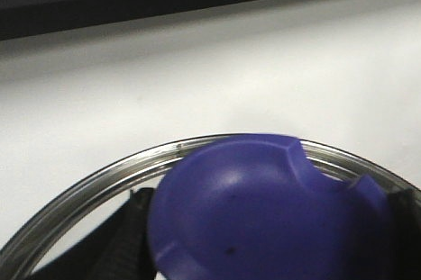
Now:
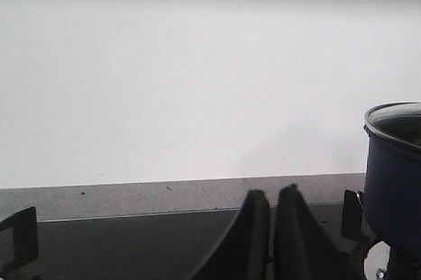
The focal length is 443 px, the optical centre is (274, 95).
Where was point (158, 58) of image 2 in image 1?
[18, 215]
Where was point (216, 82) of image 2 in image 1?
hidden
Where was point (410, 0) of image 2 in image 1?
[397, 17]
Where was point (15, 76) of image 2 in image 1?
out of view
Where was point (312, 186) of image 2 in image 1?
out of view
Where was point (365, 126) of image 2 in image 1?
out of view
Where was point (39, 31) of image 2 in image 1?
out of view
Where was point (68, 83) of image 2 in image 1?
out of view
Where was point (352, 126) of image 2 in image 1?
hidden
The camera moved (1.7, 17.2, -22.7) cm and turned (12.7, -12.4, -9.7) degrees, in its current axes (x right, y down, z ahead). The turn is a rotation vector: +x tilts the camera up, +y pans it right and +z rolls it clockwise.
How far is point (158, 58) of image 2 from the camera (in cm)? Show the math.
Same point in image 1: (18, 215)
Lens distortion: small
Corrected for the turn = (18, 215) rotated by (-12.7, 12.4, 9.7) degrees = (96, 273)
Shift in y = 273 - 58 = 215 px
Pixels from centre = 273 - 95 = 178 px
Depth = (focal length · move down - pixels from centre · move ahead) / shift = (443 · 17.2 - 178 · (-22.7)) / 215 = (7619.6 - (-4040.6)) / 215 = 11660.2 / 215 = 54.2 cm
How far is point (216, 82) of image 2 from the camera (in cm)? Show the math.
Same point in image 1: hidden, so can't triangulate
Depth ≈ 56.6 cm
